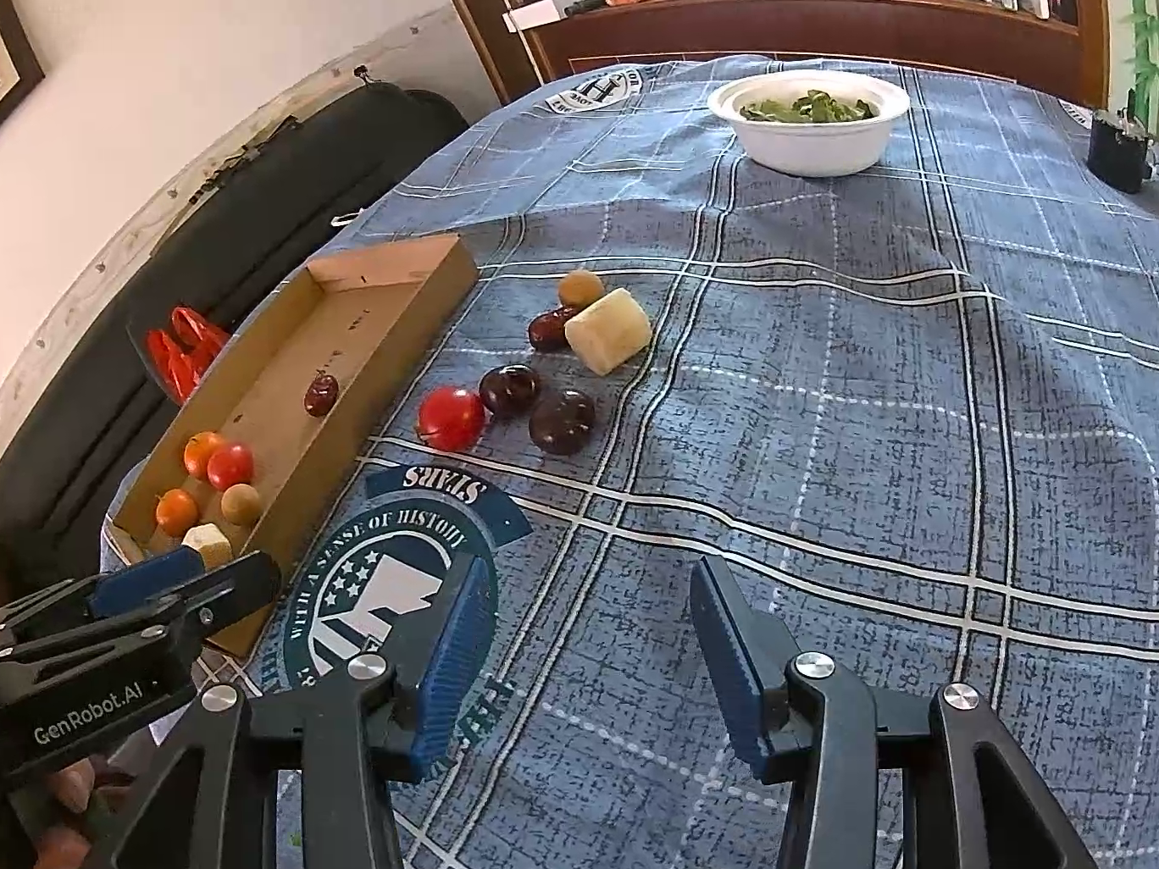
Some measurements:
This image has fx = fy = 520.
| farther item, the tray vs the bowl | tray |
| the cloth or the pale fruit chunk at pixel x=612, y=329 farther away | pale fruit chunk |
| the pale fruit chunk at pixel x=612, y=329 width, estimated (centimetres) | 4 |
